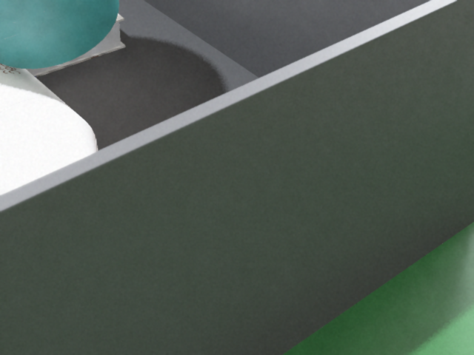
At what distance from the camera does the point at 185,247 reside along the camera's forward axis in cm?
21.6

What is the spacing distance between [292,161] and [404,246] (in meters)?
0.101

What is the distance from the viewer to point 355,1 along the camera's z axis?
1.126 feet

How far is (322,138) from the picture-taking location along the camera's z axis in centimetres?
23.3

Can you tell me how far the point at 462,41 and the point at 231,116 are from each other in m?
0.095

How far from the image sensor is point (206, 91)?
406 mm

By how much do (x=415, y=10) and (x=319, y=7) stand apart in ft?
0.424

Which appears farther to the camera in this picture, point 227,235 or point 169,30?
point 169,30

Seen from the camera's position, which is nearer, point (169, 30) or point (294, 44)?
point (294, 44)

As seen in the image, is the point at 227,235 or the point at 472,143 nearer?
the point at 227,235

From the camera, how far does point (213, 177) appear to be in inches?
8.19

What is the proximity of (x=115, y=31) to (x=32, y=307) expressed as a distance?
0.260 meters

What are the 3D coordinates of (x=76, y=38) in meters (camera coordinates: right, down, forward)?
(-0.061, -0.053, 0.317)

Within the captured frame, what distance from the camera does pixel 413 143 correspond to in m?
0.271

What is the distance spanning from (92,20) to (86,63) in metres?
0.107

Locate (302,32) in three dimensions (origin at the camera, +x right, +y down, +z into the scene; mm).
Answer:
(30, -66, 377)

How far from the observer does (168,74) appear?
416 millimetres

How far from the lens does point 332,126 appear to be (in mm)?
233

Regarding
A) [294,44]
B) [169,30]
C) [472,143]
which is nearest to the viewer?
[472,143]

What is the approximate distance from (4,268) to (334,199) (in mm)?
113

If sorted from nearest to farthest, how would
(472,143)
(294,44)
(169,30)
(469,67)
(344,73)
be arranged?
(344,73) → (469,67) → (472,143) → (294,44) → (169,30)

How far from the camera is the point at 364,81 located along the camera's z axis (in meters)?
0.232

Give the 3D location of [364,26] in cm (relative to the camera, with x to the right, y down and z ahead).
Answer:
(5.3, -6.3, 34.5)
